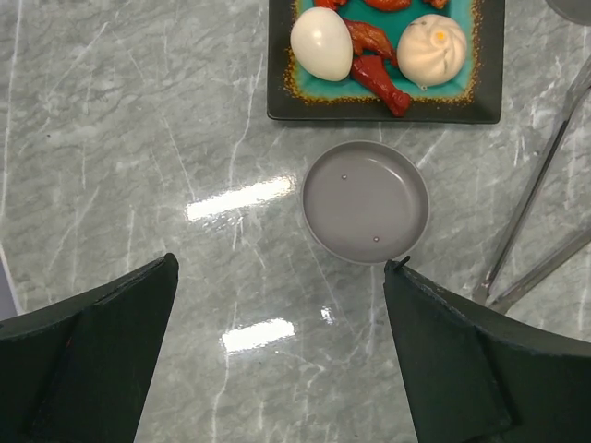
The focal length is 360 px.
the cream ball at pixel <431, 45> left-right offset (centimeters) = right by 12
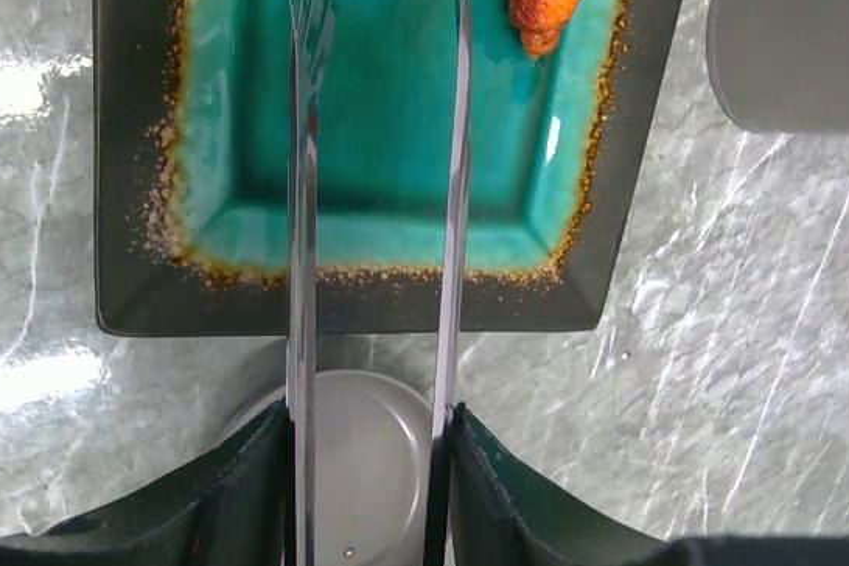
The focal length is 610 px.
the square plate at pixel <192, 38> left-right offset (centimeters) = left by 6
